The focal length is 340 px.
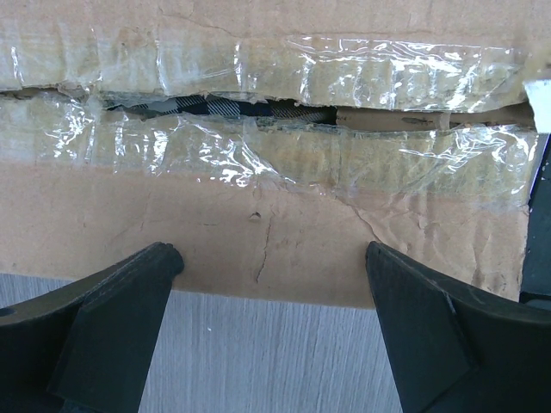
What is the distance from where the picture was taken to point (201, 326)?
26.1 centimetres

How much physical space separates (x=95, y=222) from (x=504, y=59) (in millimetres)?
167

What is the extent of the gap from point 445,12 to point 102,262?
16.4 cm

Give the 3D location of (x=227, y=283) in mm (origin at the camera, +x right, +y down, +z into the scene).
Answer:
(-21, 32, 143)

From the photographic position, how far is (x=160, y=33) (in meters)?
0.118

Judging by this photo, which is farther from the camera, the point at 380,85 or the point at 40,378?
the point at 380,85

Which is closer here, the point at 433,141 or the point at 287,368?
the point at 433,141

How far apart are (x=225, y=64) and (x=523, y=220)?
0.131m

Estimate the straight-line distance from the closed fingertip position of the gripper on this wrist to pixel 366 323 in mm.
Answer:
147

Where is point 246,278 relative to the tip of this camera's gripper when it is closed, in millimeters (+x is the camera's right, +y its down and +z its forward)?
(-9, 11, -7)

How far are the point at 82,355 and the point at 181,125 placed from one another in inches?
3.23

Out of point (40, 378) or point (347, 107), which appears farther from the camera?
point (347, 107)

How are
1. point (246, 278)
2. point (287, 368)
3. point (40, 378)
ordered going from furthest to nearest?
point (287, 368), point (246, 278), point (40, 378)

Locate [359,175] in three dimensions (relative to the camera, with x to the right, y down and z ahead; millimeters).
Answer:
(32, -13, 131)

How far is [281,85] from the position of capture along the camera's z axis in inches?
4.81

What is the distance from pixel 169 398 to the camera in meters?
0.283

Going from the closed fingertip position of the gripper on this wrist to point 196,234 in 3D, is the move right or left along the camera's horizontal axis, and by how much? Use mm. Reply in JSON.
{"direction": "left", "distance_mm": 29}

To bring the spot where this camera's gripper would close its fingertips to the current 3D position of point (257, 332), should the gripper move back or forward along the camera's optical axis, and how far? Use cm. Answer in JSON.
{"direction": "forward", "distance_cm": 11.3}

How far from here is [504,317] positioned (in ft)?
0.214

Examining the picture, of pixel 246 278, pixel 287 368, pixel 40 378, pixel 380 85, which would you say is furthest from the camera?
pixel 287 368

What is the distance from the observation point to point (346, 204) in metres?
0.135

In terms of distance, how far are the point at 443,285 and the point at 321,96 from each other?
0.075 meters

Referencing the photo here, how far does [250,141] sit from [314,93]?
0.029m

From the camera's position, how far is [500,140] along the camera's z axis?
130mm

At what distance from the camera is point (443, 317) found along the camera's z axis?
0.275 feet

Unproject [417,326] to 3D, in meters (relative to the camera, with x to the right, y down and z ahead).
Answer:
(0.041, 0.035, 0.099)

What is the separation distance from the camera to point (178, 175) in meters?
0.133
